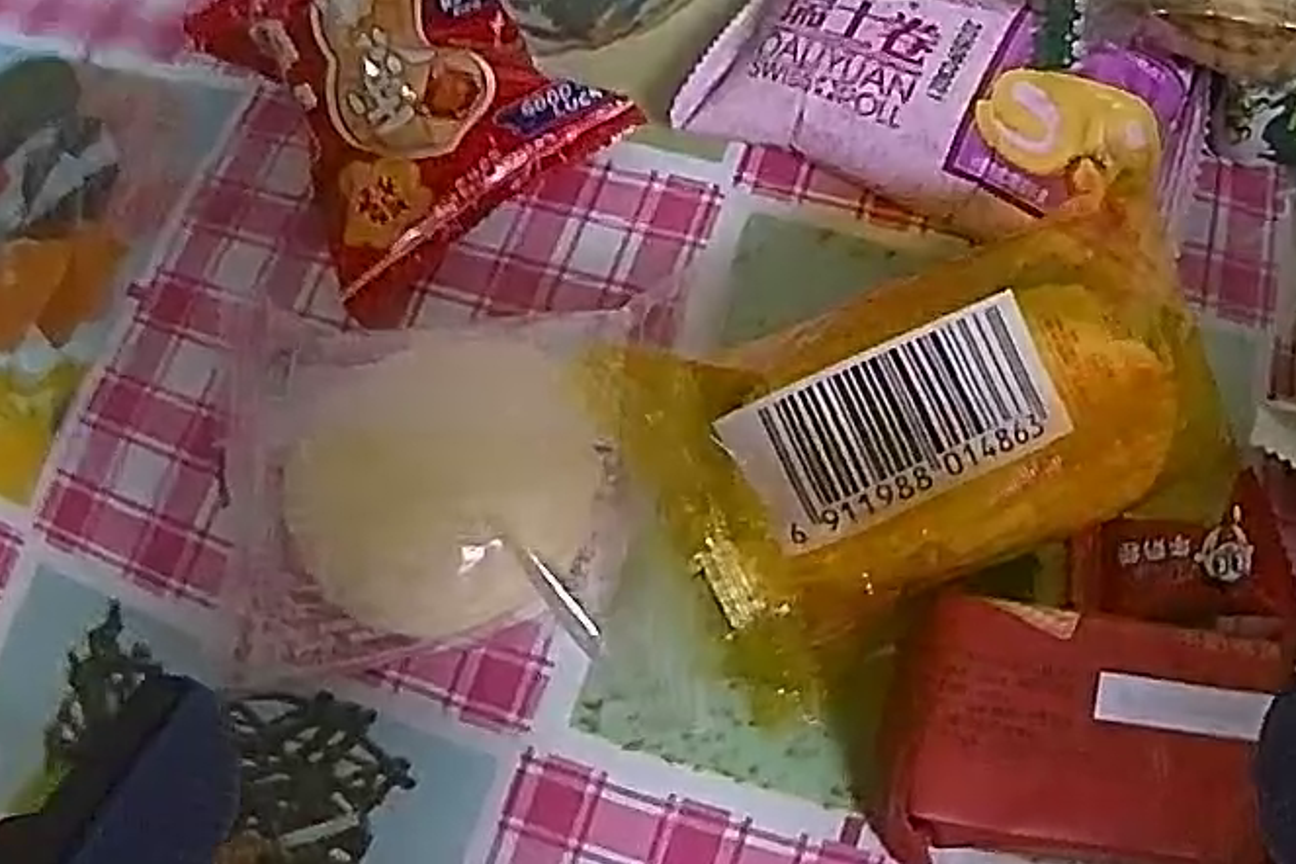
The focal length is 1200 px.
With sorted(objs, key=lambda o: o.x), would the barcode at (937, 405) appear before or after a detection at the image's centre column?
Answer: after
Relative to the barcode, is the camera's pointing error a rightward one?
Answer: no
